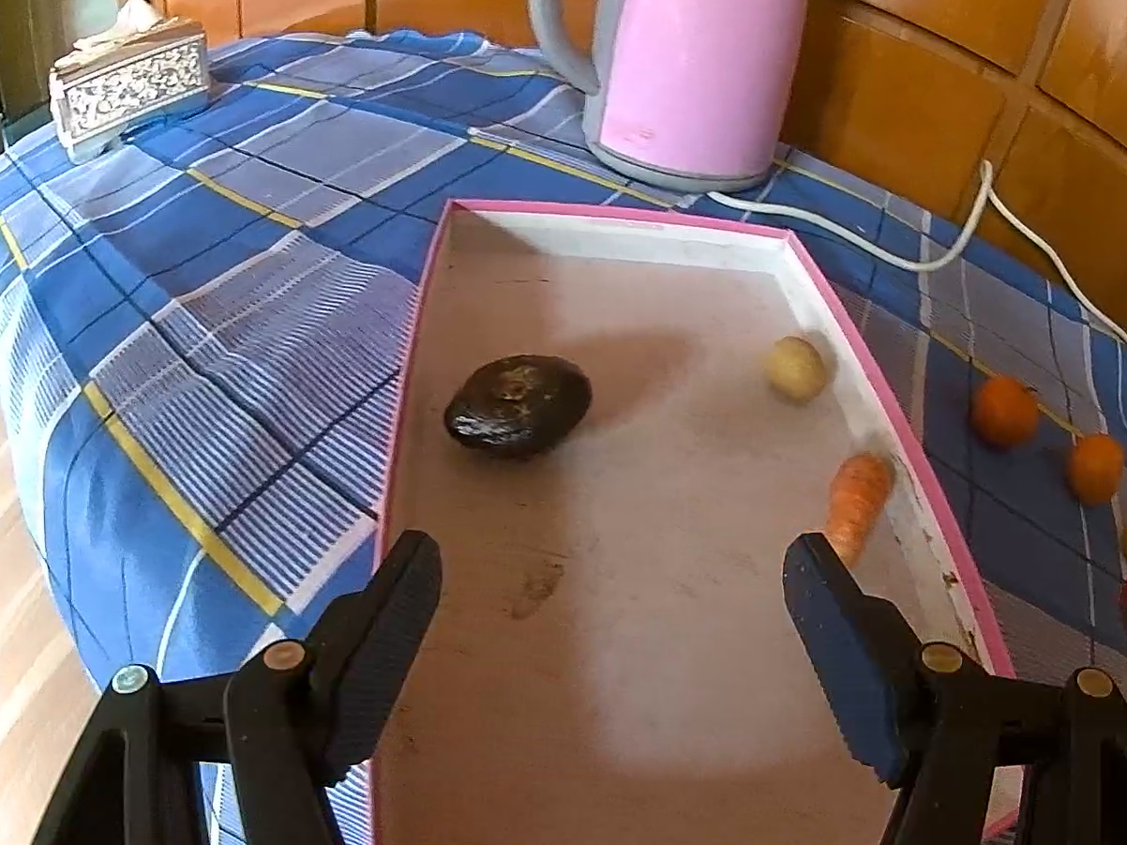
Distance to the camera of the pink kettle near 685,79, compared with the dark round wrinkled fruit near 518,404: farther.
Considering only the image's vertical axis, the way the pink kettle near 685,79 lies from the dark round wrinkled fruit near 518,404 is up.
